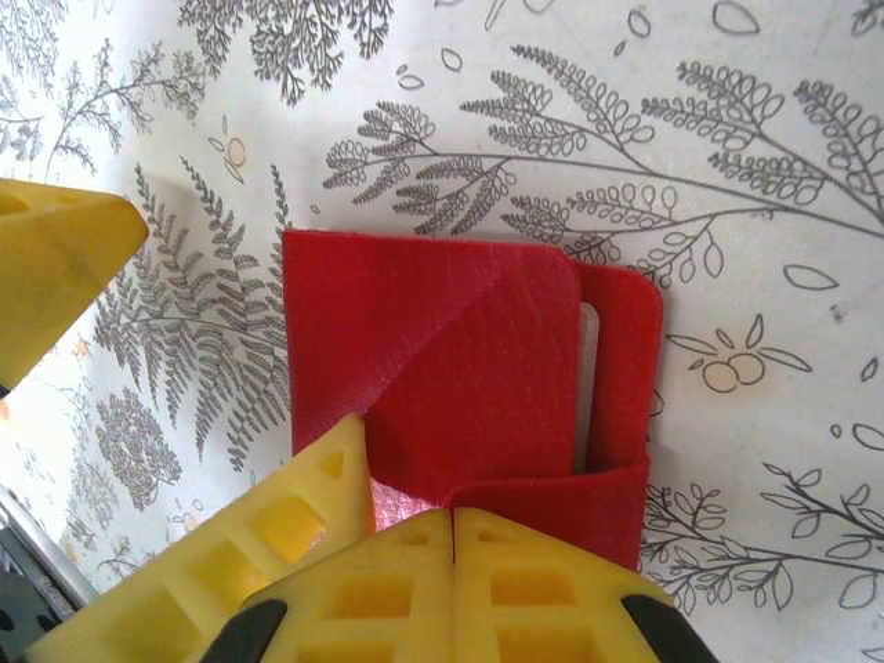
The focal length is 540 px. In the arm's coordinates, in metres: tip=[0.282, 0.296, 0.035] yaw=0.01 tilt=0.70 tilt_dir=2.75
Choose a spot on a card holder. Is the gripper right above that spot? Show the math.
Card holder: pixel (471, 373)
Where the gripper would land: (518, 486)
Error right in the image: about -0.002 m
Error up in the image: about 0.027 m
Image right, in the arm's axes = (cos(yaw), sin(yaw)) = (cos(0.01), sin(0.01)) = (1.000, 0.010)
Image up, in the arm's axes = (-sin(yaw), cos(yaw)) = (-0.010, 1.000)
Move = error right * image right + error up * image up = -0.002 * (1.000, 0.010) + 0.027 * (-0.010, 1.000) = (-0.002, 0.027) m
New position = tip + move = (0.282, 0.296) + (-0.002, 0.027) = (0.280, 0.323) m
Distance to move = sqrt((-0.002)^2 + 0.027^2) = 0.027 m
Lined up (within 0.02 m)? 0.027 >= 0.02, so no
